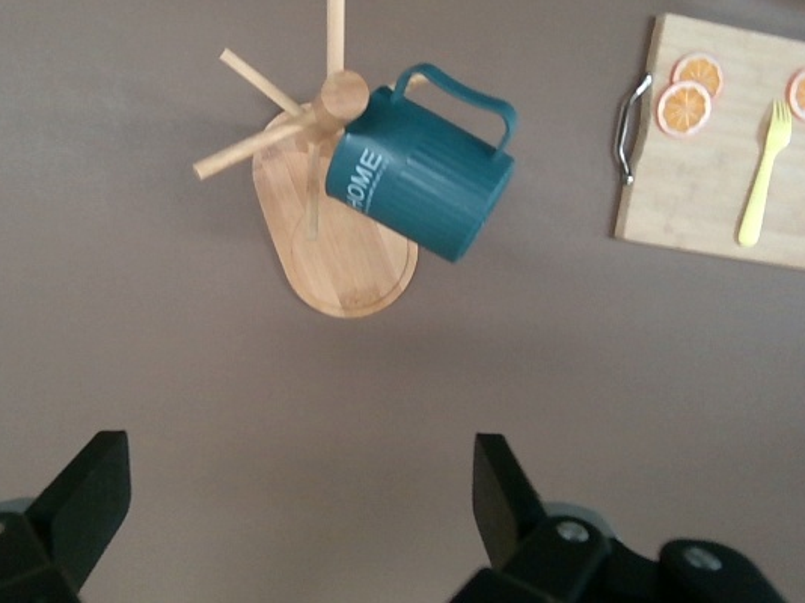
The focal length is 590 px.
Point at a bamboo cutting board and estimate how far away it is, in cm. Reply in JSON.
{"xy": [686, 196], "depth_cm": 62.3}
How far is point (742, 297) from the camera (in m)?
0.663
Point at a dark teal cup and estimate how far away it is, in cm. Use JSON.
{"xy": [404, 166], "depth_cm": 34.2}
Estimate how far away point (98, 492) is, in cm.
13.3
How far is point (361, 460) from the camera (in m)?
0.624
